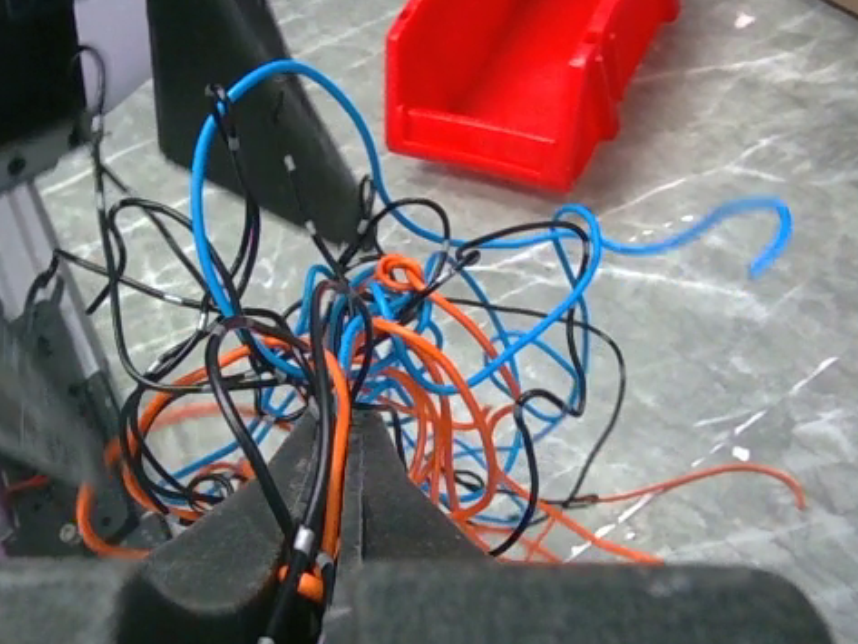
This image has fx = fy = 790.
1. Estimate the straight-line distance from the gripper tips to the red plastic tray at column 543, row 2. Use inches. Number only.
17.5
